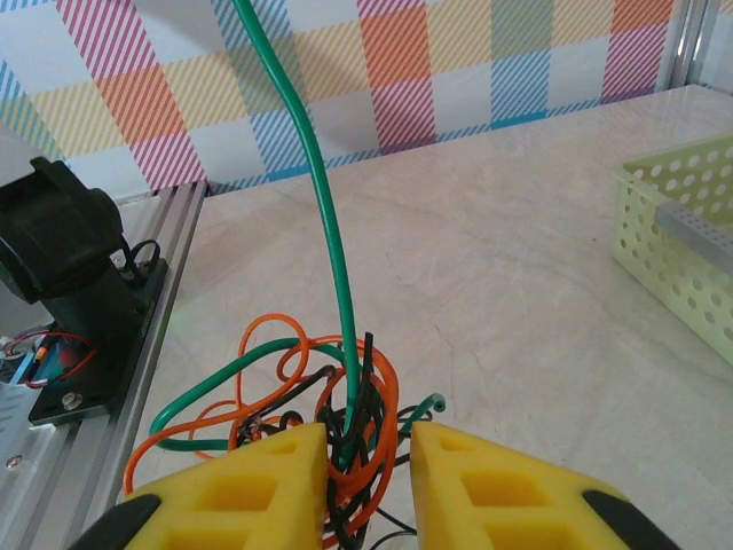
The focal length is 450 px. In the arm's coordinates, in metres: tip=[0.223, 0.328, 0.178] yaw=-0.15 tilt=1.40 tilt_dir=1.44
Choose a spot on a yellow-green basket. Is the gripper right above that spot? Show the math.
Yellow-green basket: pixel (672, 243)
Where the gripper would land: (373, 467)
Error right in the image ≈ 0.188 m
Error up in the image ≈ 0.191 m
Image right, in the arm's axes = (cos(yaw), sin(yaw)) = (cos(-0.15), sin(-0.15)) = (0.989, -0.149)
Image up, in the arm's axes = (-sin(yaw), cos(yaw)) = (0.149, 0.989)
Move = error right × image right + error up × image up = 0.188 × (0.989, -0.149) + 0.191 × (0.149, 0.989) = (0.214, 0.161) m
Goal = tip + move = (0.223, 0.328) + (0.214, 0.161) = (0.437, 0.489) m
Distance to move = √(0.214² + 0.161²) = 0.268 m
Lined up (within 0.02 m)? 0.268 ≥ 0.02, so no
